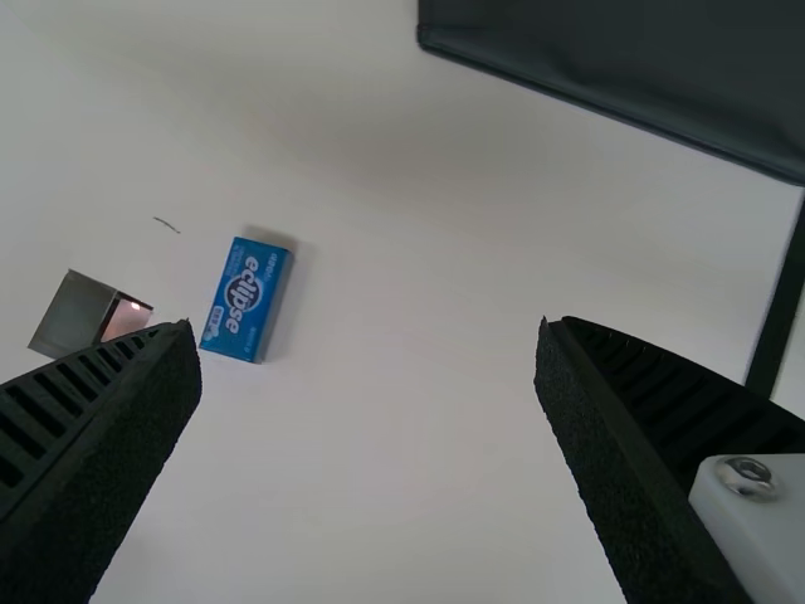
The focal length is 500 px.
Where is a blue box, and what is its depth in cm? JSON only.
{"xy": [255, 271], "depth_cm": 31.9}
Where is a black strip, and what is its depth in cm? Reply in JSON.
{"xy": [772, 340], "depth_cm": 31.9}
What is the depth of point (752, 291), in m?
0.324
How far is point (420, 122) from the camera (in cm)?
34.9
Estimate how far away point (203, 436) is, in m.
0.324
